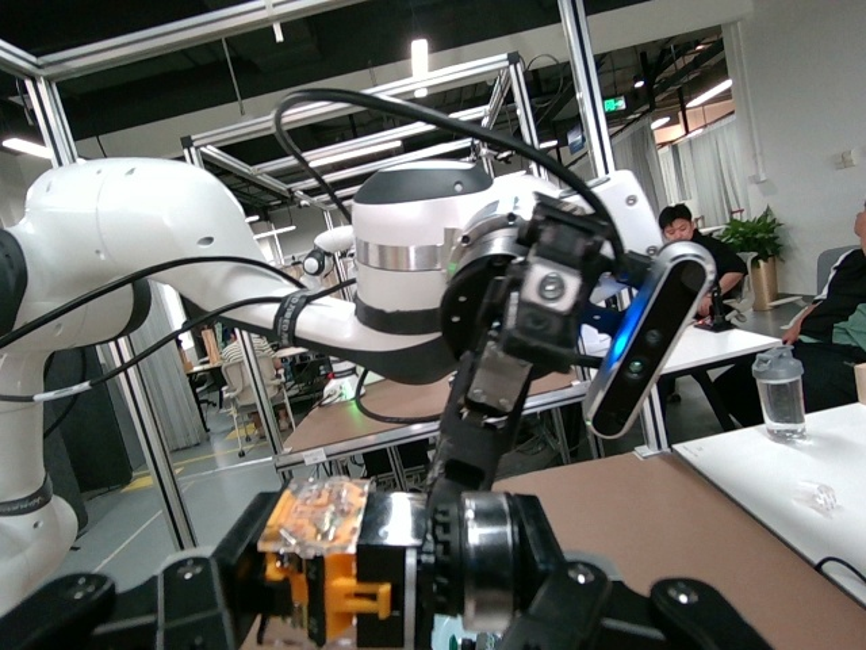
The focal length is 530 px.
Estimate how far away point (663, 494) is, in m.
1.047
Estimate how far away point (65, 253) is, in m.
0.416
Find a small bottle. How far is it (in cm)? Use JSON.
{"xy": [777, 373], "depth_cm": 112.2}
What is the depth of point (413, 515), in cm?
14.0
